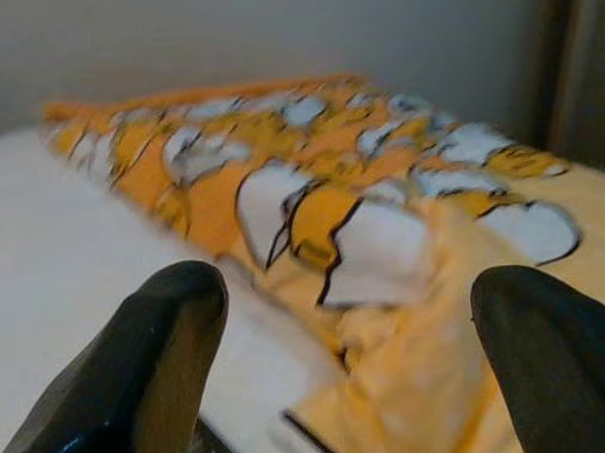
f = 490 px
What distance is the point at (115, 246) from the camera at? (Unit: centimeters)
59.7 centimeters from the camera.
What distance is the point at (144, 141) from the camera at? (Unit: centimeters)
73.0 centimeters from the camera.
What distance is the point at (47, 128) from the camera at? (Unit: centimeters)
105.4 centimeters from the camera.
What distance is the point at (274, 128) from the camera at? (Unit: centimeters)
87.1 centimeters from the camera.
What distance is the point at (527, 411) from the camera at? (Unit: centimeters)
8.2 centimeters from the camera.
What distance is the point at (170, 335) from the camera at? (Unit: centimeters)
7.1 centimeters from the camera.
